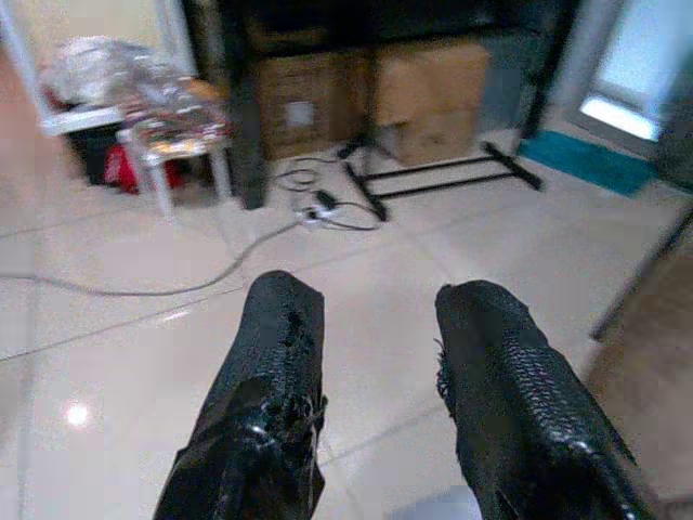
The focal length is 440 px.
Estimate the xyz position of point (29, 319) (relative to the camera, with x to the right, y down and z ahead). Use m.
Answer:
(-0.820, 0.161, 1.134)

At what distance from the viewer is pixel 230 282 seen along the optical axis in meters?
1.233

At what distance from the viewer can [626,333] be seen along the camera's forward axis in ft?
1.541

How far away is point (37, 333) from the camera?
3.613 feet

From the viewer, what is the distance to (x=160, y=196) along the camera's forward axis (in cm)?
136.9

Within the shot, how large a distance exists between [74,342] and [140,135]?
59.6 cm

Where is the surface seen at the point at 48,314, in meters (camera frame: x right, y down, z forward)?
(-0.781, 0.151, 1.146)

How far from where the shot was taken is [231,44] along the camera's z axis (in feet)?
3.827

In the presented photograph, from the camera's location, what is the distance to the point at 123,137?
54.59 inches

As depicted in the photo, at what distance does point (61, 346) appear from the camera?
1.073m

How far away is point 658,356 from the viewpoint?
1.471 ft

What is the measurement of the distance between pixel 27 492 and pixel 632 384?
1.036 metres

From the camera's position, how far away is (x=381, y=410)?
3.138ft

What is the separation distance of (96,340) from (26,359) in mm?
154

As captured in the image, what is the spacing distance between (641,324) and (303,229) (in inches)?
41.79

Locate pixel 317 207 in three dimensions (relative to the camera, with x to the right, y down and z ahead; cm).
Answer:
(-9.6, -15.6, 140.8)

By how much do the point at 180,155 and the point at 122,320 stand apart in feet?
1.609

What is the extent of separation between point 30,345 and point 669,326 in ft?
4.178
